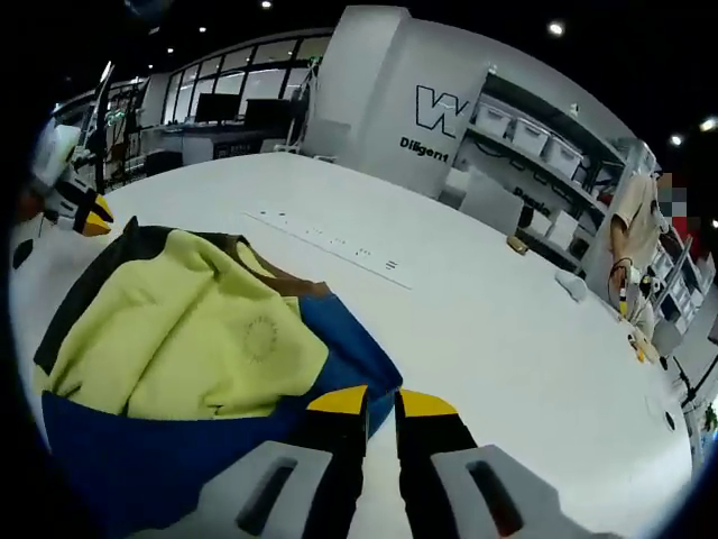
Q: How far off is the point at x=533, y=352 from the point at x=318, y=113, in centimeters? Number only.
A: 254.4
Q: please estimate depth for the point at x=218, y=270
I need it in centimeters. Number only.
A: 20.0
Q: Need the farther of the point at x=293, y=245 and the point at x=318, y=113 from the camera.
A: point at x=318, y=113
Q: Identify whichever of the point at x=356, y=335 and the point at x=291, y=361 lies farther from the camera.
A: point at x=356, y=335
Q: Is the point at x=353, y=356 nearer to the camera than the point at x=533, y=352, or the other way round?
A: point at x=353, y=356
Q: Straight-line distance, the point at x=356, y=335 to the point at x=293, y=245, in centimeters? Number only.
A: 17.7
